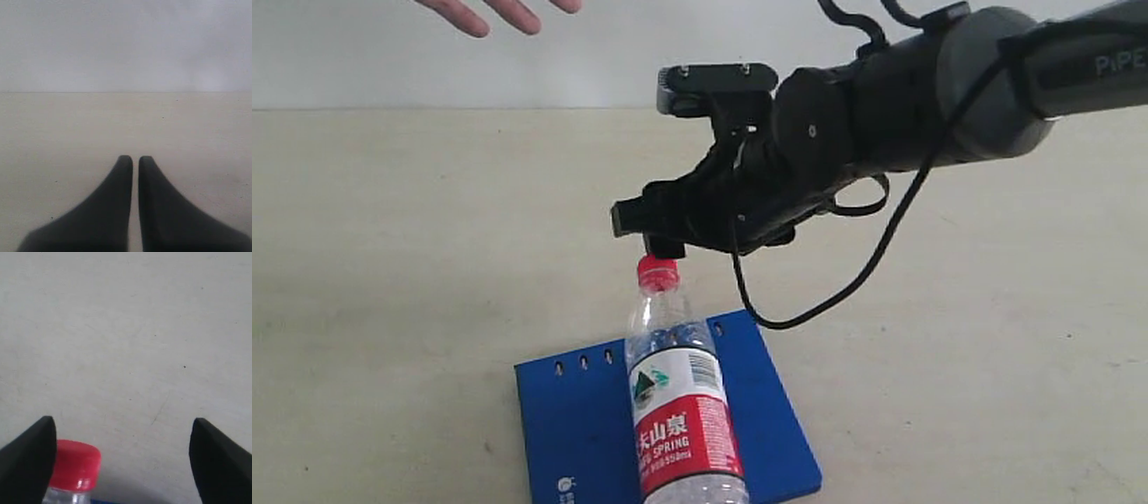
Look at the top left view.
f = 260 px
Operator: Say the depth of pixel (71, 71).
Robot: It's about 627 mm away.
Operator: Say the depth of the pale table at (41, 132).
Robot: It's about 525 mm away.
Operator: Say the depth of pixel (43, 150).
Robot: It's about 473 mm away.
Operator: Say the depth of the plain white wall at (130, 42).
Robot: It's about 586 mm away.
